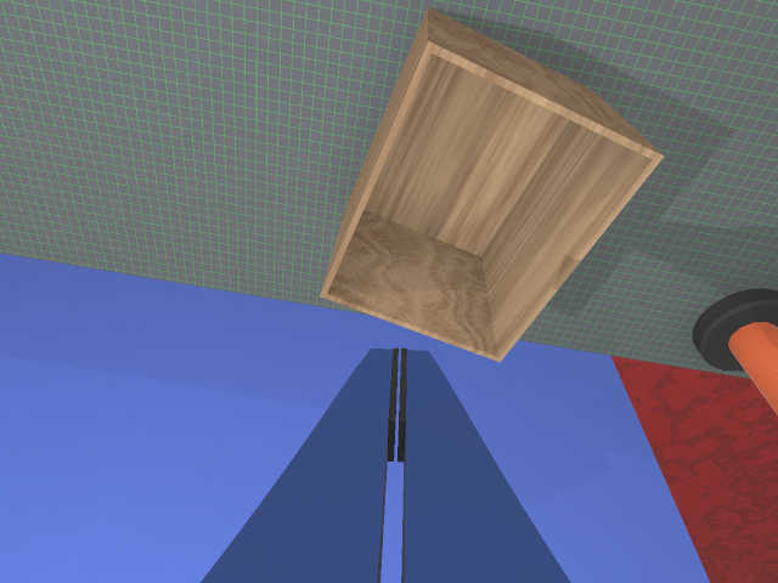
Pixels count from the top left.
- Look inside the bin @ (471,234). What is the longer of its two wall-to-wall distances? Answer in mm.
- 155 millimeters.
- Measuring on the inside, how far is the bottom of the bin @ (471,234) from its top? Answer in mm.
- 131 millimeters.
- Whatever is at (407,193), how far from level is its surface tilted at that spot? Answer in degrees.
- 0 degrees.
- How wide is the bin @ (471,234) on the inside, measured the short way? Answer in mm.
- 126 millimeters.
